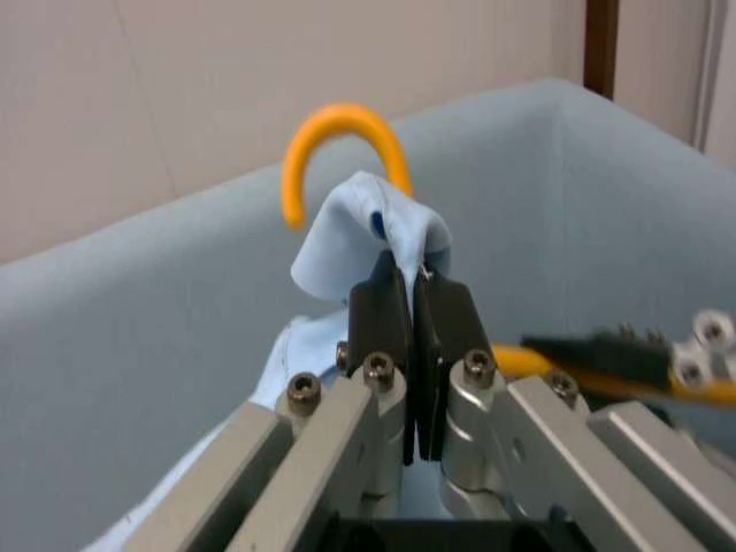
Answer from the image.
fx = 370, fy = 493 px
Comparing the spot at pixel 193,39 with the spot at pixel 527,399, the nearer to the camera is the spot at pixel 527,399.
The distance from the camera to the spot at pixel 378,365 is 9.5 centimetres.
Of the spot at pixel 672,472 and the spot at pixel 557,92, the more distant from the viewpoint is the spot at pixel 557,92.
The depth of the spot at pixel 576,206 is 57.6 centimetres.
As far as I can tell, the spot at pixel 553,242 is 61.7 centimetres from the camera.
Straight-line distance, the spot at pixel 553,242 to the spot at pixel 527,399: 61.4 centimetres.
